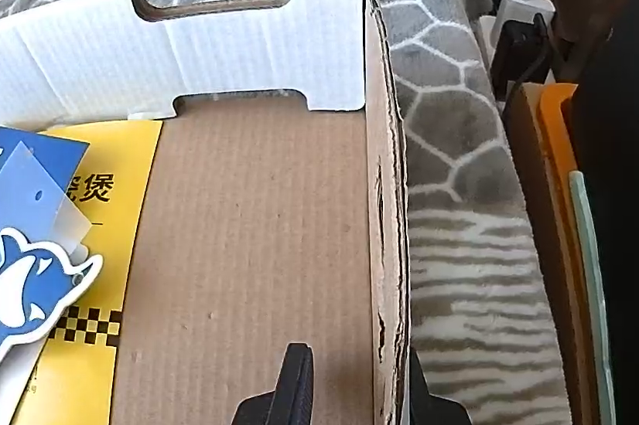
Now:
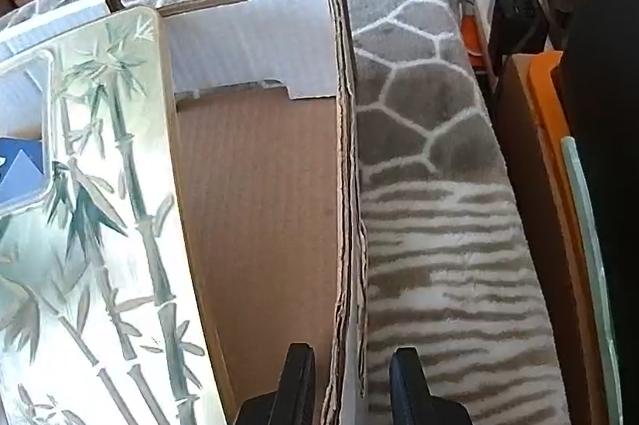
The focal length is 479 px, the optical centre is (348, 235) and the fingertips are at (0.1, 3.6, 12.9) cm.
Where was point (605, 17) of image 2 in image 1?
[626, 59]
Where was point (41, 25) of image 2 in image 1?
[57, 13]
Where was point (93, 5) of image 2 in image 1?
out of view
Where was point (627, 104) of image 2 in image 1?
out of view
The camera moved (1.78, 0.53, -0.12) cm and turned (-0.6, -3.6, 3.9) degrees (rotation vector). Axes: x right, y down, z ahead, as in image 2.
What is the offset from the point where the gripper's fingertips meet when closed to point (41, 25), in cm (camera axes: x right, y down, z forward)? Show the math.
In image 1: (57, 13)
Lens distortion: too large to triangulate
Depth by eye ~ 13.8 cm
Right of the camera ~ -11.4 cm
Down from the camera ~ -7.8 cm
Offset = (right, down, depth) - fingertips = (-11.4, -7.8, 13.8) - (0.1, 3.6, 12.9) = (-11.5, -11.4, 0.9) cm
Between the fingers? no
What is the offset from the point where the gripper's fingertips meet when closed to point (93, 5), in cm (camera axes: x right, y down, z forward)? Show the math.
In image 1: out of view, so can't triangulate
Depth by eye ~ 13.5 cm
Right of the camera ~ -8.9 cm
Down from the camera ~ -8.0 cm
Offset = (right, down, depth) - fingertips = (-8.9, -8.0, 13.5) - (0.1, 3.6, 12.9) = (-9.0, -11.6, 0.6) cm
Between the fingers? no
